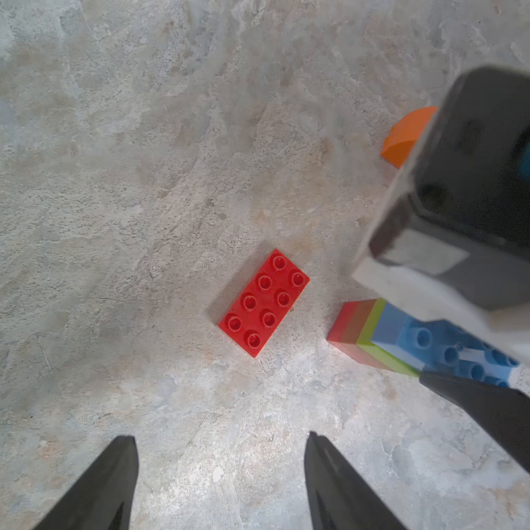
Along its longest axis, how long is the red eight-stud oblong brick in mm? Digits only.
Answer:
62
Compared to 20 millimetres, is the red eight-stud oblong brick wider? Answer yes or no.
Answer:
yes
